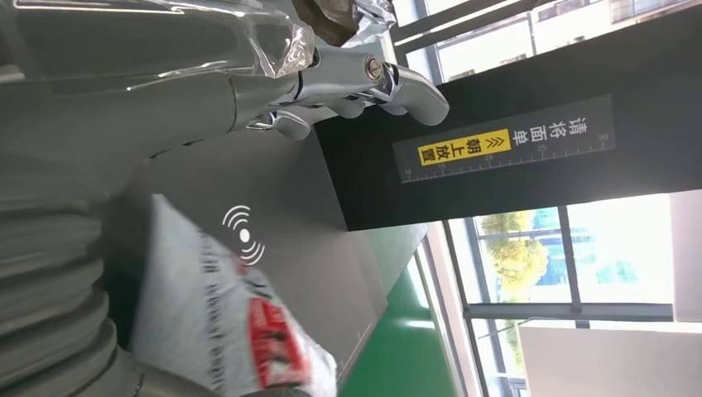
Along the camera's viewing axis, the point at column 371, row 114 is 36.7 centimeters out.
